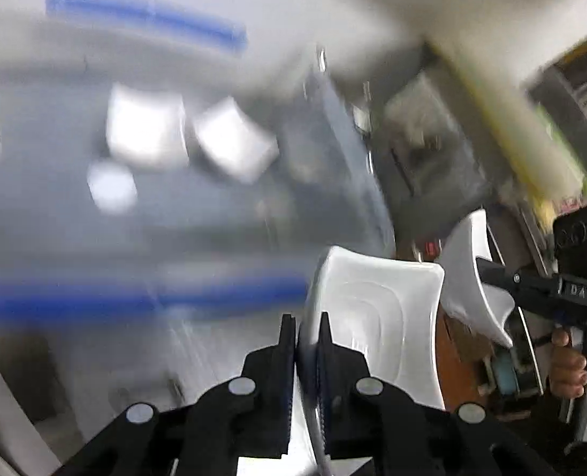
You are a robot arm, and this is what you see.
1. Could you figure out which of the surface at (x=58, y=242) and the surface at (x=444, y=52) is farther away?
The surface at (x=444, y=52)
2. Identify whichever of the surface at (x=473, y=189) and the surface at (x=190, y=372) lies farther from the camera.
The surface at (x=473, y=189)
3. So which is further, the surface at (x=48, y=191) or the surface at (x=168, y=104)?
The surface at (x=168, y=104)
